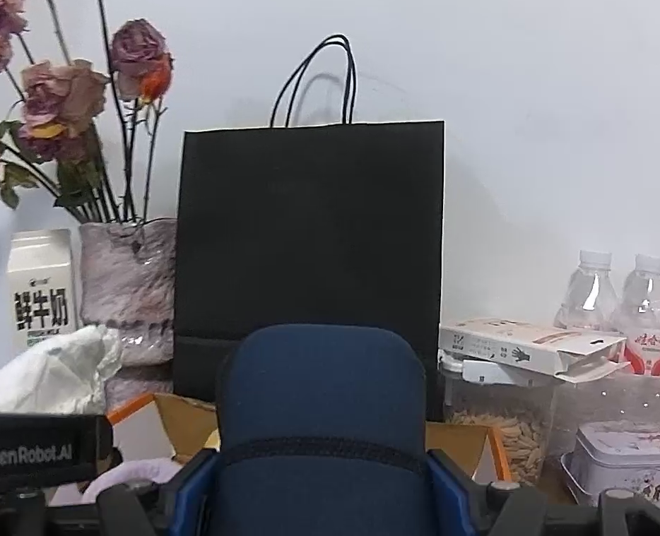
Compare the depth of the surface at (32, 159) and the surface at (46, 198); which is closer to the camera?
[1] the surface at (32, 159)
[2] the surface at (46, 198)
1
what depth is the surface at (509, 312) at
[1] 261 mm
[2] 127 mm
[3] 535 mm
3
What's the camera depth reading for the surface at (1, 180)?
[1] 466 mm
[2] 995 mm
1
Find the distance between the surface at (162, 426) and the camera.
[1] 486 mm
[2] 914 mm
1
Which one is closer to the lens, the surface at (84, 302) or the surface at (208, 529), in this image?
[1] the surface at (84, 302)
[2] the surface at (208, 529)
2
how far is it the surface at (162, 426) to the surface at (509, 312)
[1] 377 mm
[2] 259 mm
1
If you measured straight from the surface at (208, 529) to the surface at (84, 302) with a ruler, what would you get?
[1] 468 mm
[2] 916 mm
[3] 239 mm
1
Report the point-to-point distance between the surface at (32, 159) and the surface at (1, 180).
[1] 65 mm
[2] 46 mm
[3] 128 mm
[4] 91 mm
1
